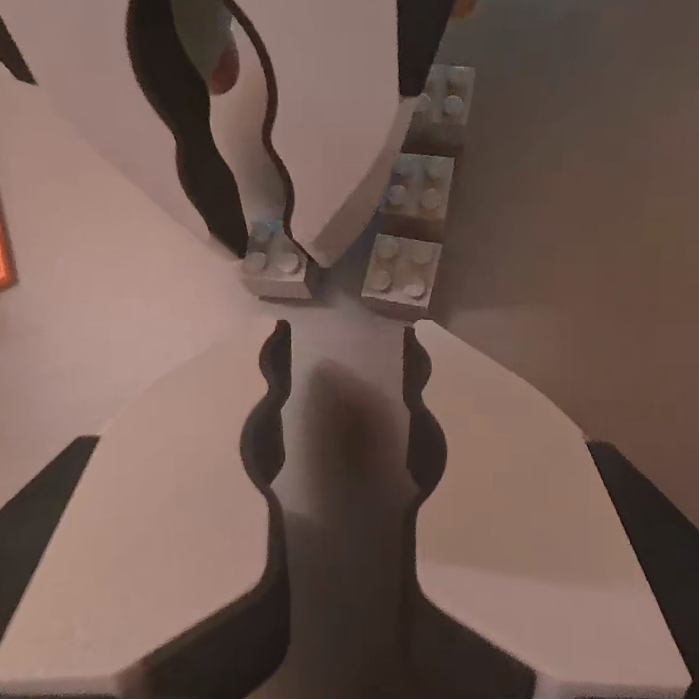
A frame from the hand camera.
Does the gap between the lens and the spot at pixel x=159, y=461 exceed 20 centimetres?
No.
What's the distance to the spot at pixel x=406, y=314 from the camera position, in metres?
0.155 metres.
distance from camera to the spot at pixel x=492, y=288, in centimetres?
15.7 centimetres.
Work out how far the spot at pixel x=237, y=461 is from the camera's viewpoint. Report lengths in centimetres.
8.8 centimetres.
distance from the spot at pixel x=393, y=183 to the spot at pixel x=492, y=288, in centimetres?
3.5 centimetres.
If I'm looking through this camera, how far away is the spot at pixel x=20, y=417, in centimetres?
16.5 centimetres.
